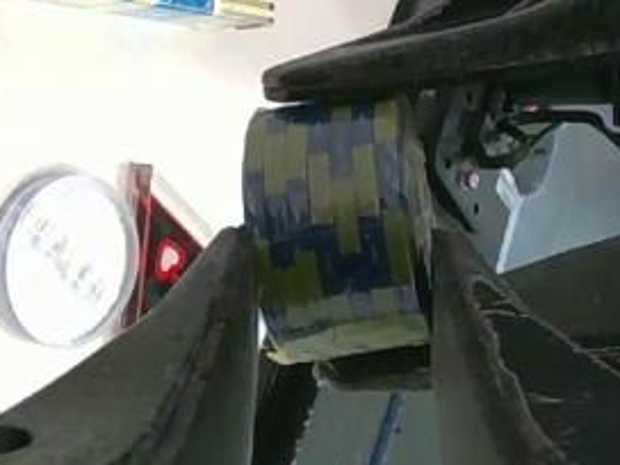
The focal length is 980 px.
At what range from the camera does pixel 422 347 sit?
14.9 centimetres

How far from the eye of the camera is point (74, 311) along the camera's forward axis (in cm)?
29.5

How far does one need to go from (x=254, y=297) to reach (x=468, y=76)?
0.04 meters

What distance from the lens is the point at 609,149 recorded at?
706 millimetres

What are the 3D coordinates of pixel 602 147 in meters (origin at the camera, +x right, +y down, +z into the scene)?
(0.211, -0.062, 0.692)

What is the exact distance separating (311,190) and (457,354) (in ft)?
0.15

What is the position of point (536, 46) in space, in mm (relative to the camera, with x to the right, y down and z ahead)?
(32, -26, 133)

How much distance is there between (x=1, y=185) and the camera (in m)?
0.27

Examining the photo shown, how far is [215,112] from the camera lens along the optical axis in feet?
1.12

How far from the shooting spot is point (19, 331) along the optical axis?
27.9cm

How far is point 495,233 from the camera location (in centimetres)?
53.3

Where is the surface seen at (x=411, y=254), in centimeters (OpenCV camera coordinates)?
(1.4, 0.3, 13.7)

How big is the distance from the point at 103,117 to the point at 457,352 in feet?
0.72

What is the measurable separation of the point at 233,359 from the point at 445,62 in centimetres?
5.8

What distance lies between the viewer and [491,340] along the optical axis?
97 millimetres

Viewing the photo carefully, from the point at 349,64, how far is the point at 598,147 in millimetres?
580

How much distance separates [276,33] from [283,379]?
0.13 meters

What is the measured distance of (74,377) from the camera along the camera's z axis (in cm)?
9.2
